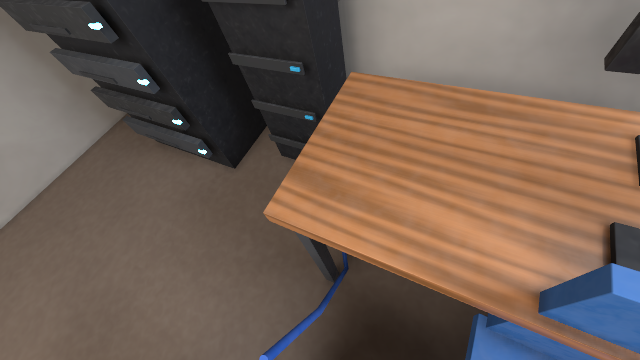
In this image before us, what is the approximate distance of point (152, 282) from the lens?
1436 mm

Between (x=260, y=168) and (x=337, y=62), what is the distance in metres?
0.856

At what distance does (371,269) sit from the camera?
127.1 centimetres

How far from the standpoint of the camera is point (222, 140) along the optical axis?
1.603 metres

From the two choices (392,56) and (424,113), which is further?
(392,56)

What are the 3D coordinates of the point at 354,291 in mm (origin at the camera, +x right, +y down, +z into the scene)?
(158, 512, 1231)

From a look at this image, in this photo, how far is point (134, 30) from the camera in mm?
1036

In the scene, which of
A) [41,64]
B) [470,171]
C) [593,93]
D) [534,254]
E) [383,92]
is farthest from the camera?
[41,64]

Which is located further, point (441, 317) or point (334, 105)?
point (441, 317)

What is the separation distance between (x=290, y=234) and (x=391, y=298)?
0.588 meters

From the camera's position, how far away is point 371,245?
584 mm

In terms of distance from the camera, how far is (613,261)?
0.481 meters

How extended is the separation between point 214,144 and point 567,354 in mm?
1638

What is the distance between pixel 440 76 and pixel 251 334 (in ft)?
4.830

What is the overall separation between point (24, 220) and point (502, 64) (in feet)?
9.843

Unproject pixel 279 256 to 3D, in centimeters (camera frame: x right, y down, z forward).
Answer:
(-21.0, 39.6, 138.8)

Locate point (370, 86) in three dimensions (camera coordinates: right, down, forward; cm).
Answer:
(16.3, -30.2, 86.7)

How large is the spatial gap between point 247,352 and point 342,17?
5.137ft

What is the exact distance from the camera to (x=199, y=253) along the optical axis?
58.28 inches

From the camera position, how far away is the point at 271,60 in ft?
3.423

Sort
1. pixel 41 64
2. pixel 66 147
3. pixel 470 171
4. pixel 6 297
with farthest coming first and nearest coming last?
pixel 66 147 > pixel 41 64 > pixel 6 297 > pixel 470 171

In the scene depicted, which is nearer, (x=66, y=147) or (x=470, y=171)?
(x=470, y=171)

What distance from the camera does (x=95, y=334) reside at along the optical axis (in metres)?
1.337
